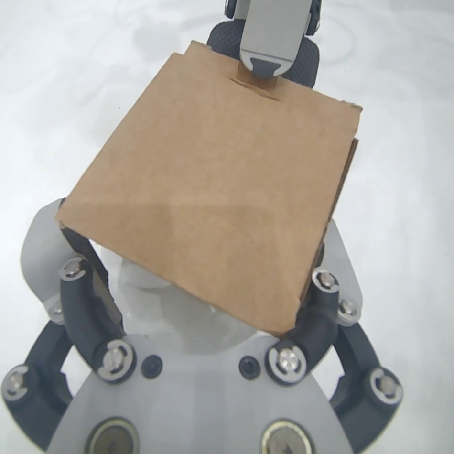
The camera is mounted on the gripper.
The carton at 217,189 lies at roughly 7.6 centimeters from the camera.
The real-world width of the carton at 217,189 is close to 8.2 centimeters.
